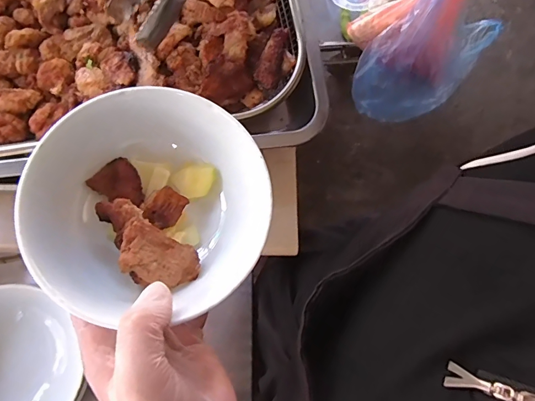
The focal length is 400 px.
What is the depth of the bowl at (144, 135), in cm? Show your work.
Opposite edges: (14, 203), (273, 203)
Physical size ≈ 17.0 cm
Size in the image = 273 - 14 = 259 px
Depth = focal length * physical size / size in the image = 400 * 17.0 / 259 = 26.3 cm
